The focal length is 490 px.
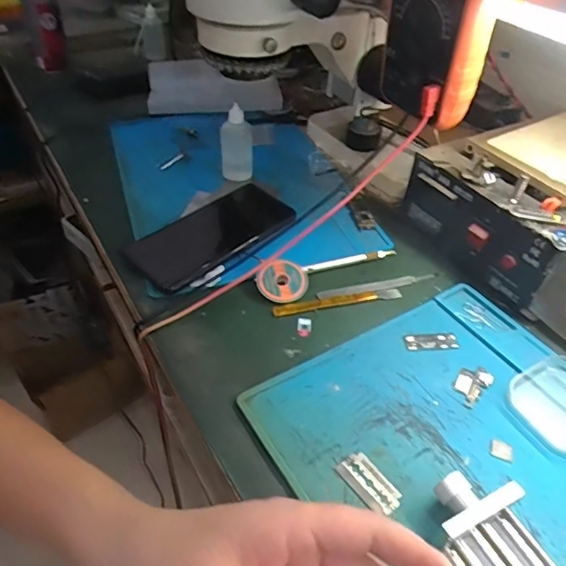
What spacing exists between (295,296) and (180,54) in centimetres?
46.8

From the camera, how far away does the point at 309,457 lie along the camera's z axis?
1.083 feet

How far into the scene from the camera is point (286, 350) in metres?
0.399

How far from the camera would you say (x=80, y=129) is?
738mm

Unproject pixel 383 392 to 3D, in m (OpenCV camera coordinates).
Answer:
(0.075, 0.083, 0.368)

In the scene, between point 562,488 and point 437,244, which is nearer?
point 562,488

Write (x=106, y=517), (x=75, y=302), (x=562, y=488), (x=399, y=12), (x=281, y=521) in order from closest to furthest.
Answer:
(x=281, y=521), (x=106, y=517), (x=562, y=488), (x=399, y=12), (x=75, y=302)

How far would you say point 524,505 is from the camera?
1.017 ft

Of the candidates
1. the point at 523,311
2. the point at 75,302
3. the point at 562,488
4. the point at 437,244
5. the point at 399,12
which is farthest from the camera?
the point at 75,302

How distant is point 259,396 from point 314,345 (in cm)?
6.9

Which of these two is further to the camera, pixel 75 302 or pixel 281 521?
pixel 75 302

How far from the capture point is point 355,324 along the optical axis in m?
0.419

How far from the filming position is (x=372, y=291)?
0.448 metres

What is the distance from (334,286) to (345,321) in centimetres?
4.3

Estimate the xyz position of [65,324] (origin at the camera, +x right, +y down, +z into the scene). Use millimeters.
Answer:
(-533, 102, 1198)

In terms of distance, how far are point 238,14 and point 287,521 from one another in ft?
1.211

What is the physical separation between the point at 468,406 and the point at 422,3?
0.298 meters

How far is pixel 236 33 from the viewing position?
0.405 meters

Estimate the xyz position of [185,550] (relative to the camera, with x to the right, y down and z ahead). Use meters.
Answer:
(-0.042, 0.116, 0.212)

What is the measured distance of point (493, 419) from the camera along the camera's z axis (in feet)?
1.159

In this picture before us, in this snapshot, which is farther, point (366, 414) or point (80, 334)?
point (80, 334)

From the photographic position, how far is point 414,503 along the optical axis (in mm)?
310

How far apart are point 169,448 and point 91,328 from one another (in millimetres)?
807
